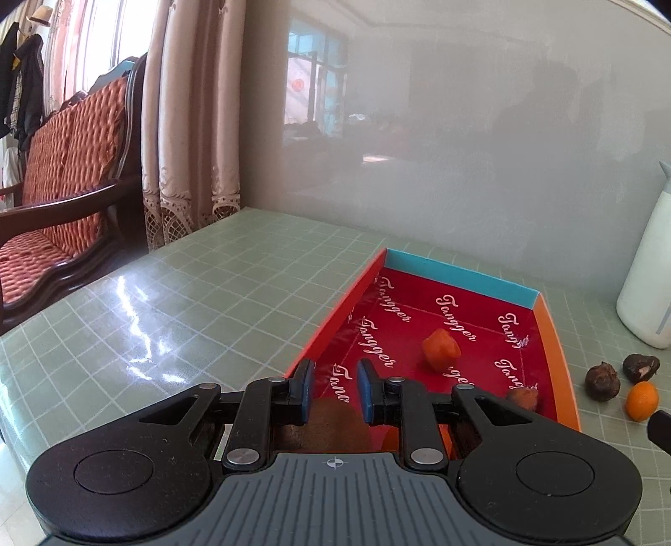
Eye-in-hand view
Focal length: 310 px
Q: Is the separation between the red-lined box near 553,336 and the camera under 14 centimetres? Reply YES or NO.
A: NO
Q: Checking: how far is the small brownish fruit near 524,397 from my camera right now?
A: ~17.3 centimetres
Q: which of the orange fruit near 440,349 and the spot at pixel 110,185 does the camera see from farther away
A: the spot at pixel 110,185
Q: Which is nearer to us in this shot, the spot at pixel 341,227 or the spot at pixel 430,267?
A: the spot at pixel 430,267
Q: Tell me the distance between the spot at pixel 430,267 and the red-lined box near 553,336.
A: ~13.0 centimetres
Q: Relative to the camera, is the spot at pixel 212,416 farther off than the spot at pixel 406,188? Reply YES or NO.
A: NO
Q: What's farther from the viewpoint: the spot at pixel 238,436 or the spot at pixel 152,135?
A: the spot at pixel 152,135
